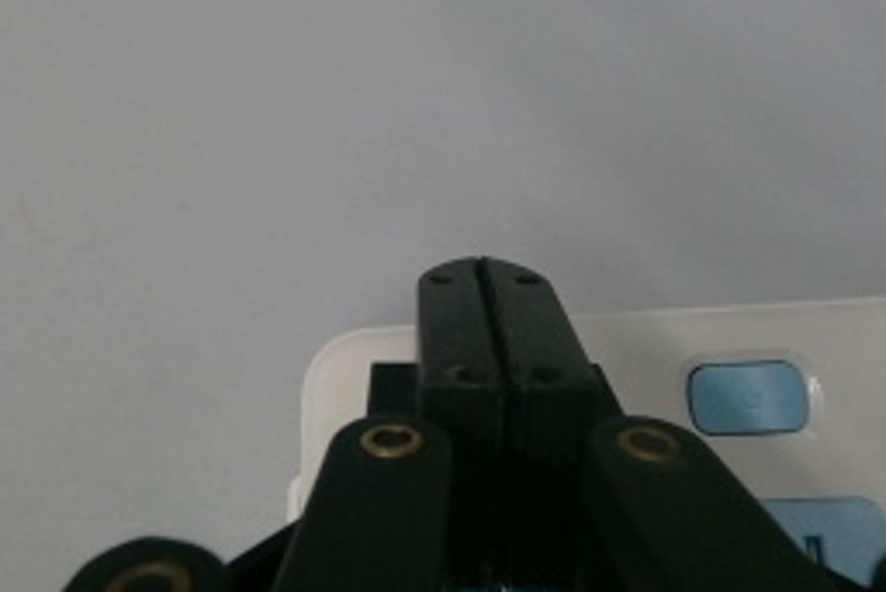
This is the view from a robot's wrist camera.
Say how far the power strip @ column 853, row 379 is from the blue button @ column 745, row 396. Tell me briefly.
Answer:
Estimated: 16 millimeters.
What size is the blue button @ column 745, row 396 along its longest edge? Tell me briefly.
Answer:
17 millimeters or so.
Can you tell how far the blue button @ column 745, row 396 is from the camera? Tell me briefly.
Answer:
Maybe 117 millimeters.
